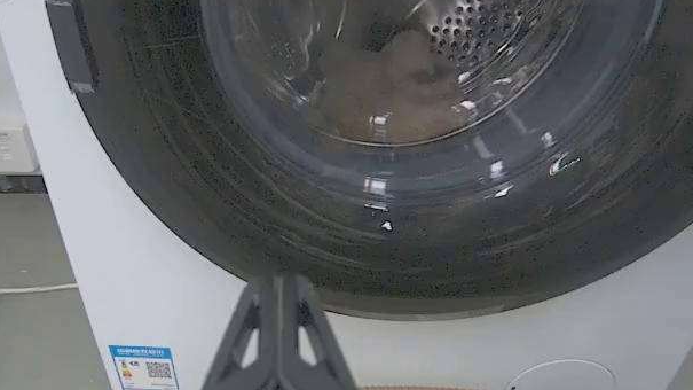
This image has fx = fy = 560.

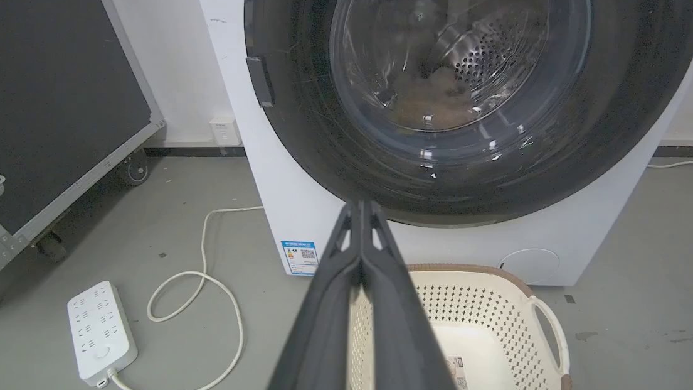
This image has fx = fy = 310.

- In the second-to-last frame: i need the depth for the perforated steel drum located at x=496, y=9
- About 16.8 inches.
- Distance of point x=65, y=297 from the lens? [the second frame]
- About 30.0 inches.
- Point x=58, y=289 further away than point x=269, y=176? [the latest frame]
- Yes.
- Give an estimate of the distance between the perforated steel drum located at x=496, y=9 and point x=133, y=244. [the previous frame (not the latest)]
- About 14.1 inches.
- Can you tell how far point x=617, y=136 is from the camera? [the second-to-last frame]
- About 16.4 inches.
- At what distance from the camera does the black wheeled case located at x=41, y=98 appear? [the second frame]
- About 29.0 inches.
